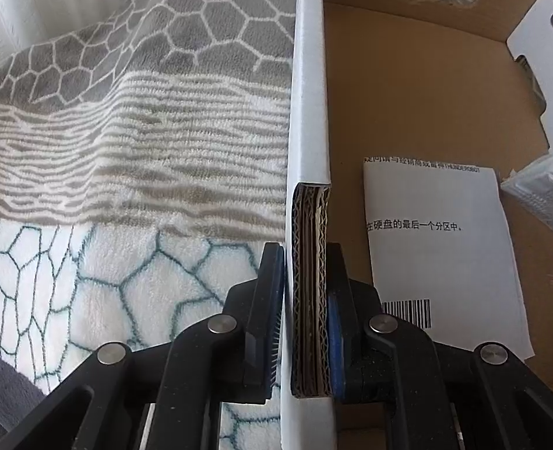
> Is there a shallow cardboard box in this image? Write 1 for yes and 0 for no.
1
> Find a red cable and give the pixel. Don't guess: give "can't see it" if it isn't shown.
can't see it
